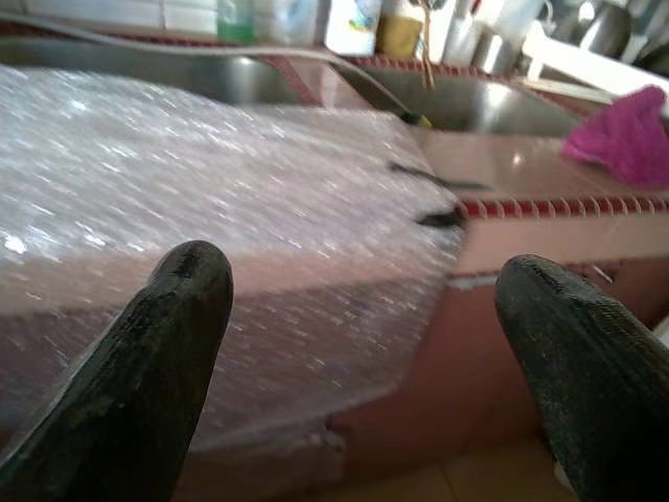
depth from camera for the point at <299, 436>
Somewhere near 62.4 centimetres.
What distance separates the point at <329, 49> from the camera?
Looks like 74.0 centimetres.
What distance separates the point at <526, 327> from the camera?
The point at <526, 327> sits about 8.8 centimetres away.
What distance is the wrap seen at <208, 189> from the camera at?
28.7 centimetres.
depth of the point at <280, 261>
Close to 29.0 centimetres.
which one is more distant the point at <365, 245> or the point at <507, 277>
It's the point at <365, 245>.
From this vantage point, how far off is the point at <366, 208>?
That's 31.4 centimetres.
Checking: how far is the point at <299, 436> from the wrap seen at <208, 189>?
I'd say 46.2 centimetres.
